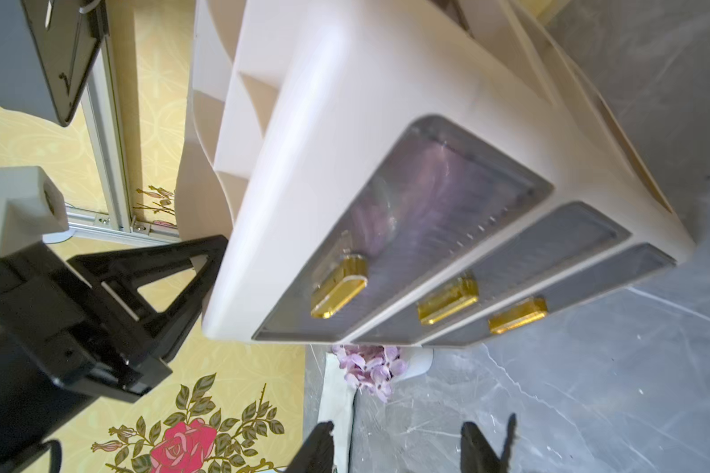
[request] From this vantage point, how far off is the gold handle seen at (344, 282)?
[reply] 13.7cm
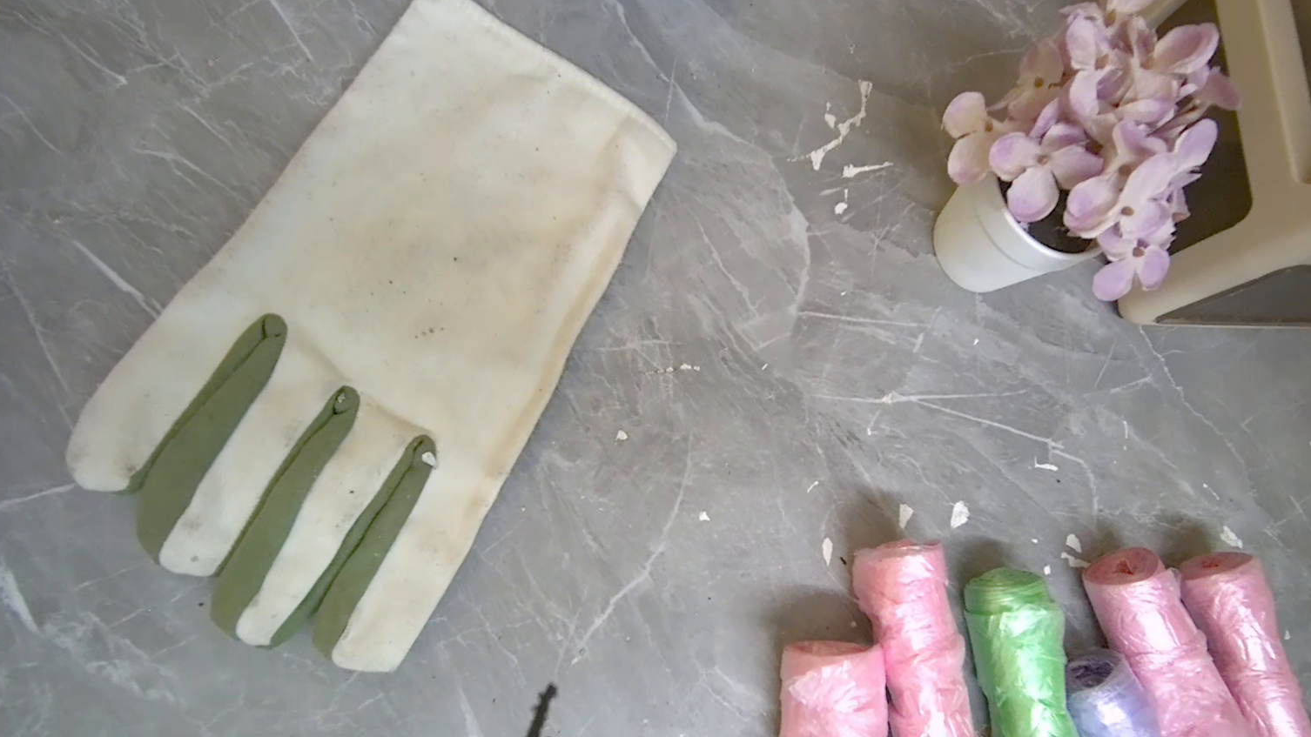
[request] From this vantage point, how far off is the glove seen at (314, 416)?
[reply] 22.4cm
